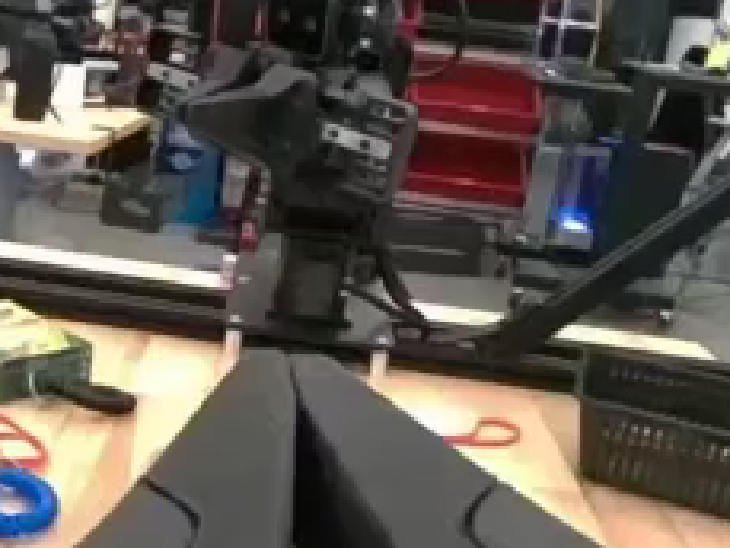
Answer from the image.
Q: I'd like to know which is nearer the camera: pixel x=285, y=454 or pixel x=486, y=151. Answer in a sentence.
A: Pretty sure it's pixel x=285, y=454.
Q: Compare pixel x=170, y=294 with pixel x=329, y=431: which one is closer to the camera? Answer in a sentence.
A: It looks like pixel x=329, y=431 is nearer.
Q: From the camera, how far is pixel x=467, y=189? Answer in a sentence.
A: It's about 447.5 cm away.
